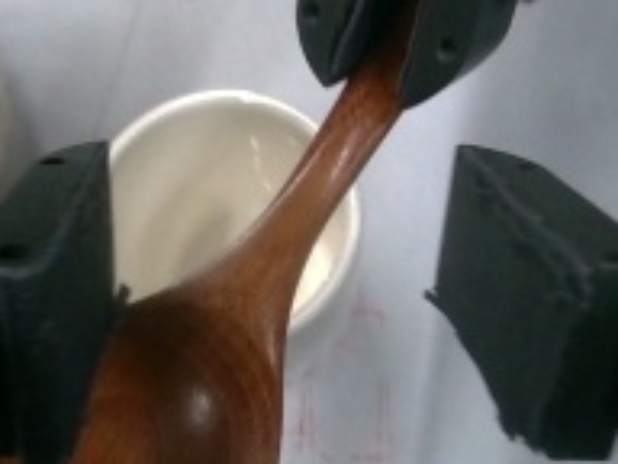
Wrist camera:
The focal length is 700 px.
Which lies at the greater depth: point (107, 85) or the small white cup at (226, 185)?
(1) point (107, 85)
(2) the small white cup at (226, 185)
1
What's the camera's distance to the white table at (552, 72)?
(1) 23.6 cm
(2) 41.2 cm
1
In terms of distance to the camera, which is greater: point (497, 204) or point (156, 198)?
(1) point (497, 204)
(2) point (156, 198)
2
